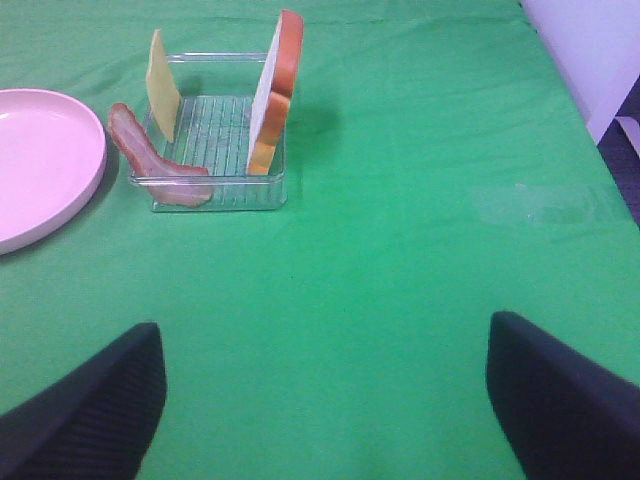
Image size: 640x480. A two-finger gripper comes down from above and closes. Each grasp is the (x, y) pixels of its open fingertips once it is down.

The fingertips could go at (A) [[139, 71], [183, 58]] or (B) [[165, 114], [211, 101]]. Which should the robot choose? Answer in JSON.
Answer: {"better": "A", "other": "misses"}

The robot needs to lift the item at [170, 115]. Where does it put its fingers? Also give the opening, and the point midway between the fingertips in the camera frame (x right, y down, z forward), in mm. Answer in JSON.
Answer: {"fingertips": [[134, 88], [184, 71]], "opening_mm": 52, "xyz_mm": [-159, -141, 499]}

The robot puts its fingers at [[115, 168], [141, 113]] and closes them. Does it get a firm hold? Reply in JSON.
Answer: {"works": false, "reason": "off_balance"}

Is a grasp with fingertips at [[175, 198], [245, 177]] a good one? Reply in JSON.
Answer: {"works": false, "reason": "too_narrow"}

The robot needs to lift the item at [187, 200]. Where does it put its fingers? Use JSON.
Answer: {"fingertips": [[190, 215], [203, 159]]}

